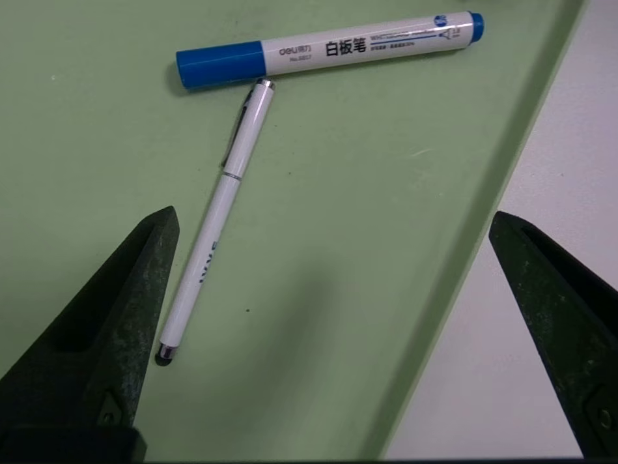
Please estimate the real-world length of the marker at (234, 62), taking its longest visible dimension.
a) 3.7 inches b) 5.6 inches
b
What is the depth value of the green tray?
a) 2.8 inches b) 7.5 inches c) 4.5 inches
b
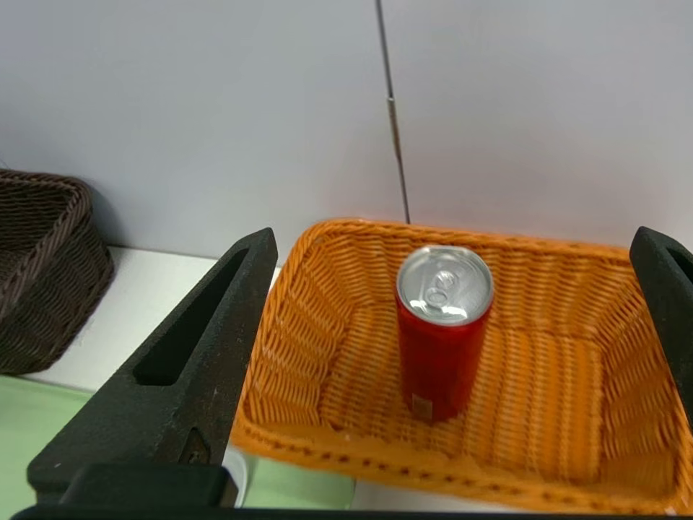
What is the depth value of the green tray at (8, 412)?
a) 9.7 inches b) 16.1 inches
b
